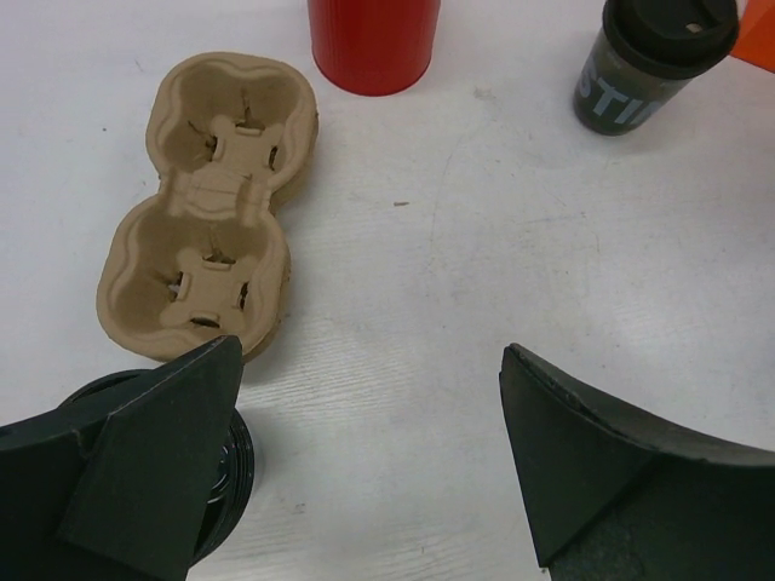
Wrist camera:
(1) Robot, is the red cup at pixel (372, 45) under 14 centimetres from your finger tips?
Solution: no
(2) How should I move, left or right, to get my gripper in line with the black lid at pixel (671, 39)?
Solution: Right, I think.
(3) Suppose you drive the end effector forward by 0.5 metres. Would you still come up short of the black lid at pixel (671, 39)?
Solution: no
